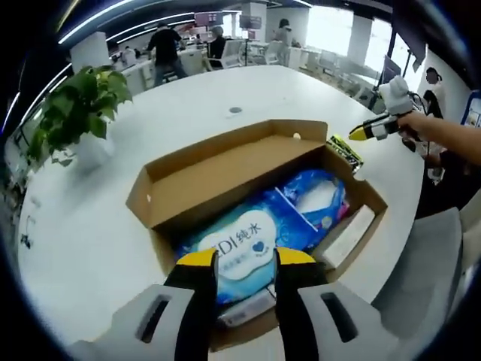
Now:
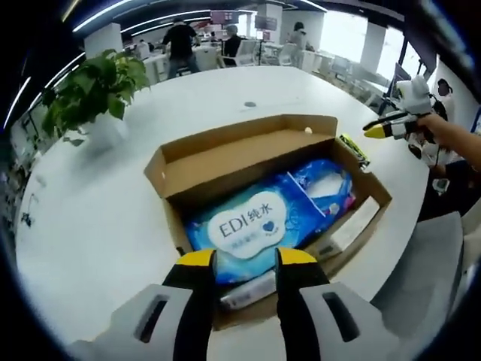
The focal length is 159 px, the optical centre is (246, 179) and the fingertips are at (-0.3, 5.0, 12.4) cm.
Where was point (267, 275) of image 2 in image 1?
[260, 294]
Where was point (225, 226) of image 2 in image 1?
[215, 248]
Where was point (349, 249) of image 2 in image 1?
[342, 265]
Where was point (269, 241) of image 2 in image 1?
[260, 261]
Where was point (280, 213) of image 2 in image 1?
[270, 232]
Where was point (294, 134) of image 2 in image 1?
[282, 140]
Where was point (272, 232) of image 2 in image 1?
[262, 253]
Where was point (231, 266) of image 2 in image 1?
[224, 287]
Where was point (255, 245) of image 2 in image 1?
[245, 266]
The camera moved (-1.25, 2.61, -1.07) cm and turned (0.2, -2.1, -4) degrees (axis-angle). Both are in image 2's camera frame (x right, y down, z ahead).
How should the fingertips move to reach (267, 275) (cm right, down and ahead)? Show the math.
In image 1: (260, 294)
Lens distortion: too large to triangulate
Depth: about 17.1 cm
Right of the camera: about 2.6 cm
Down from the camera: about 11.9 cm
Offset = (right, down, depth) - fingertips = (2.6, 11.9, 17.1) - (-0.3, 5.0, 12.4) = (2.9, 6.9, 4.7) cm
Between the fingers? no
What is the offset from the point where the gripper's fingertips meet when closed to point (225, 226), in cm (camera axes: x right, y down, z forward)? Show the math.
In image 1: (215, 248)
Lens distortion: too large to triangulate
Depth: about 20.2 cm
Right of the camera = (x - centre x) * depth / focal length = (225 - 246) * 20.2 / 159 = -2.7 cm
Down from the camera = (y - centre y) * depth / focal length = (226 - 179) * 20.2 / 159 = 6.0 cm
Offset = (right, down, depth) - fingertips = (-2.7, 6.0, 20.2) - (-0.3, 5.0, 12.4) = (-2.4, 1.0, 7.8) cm
Between the fingers? no
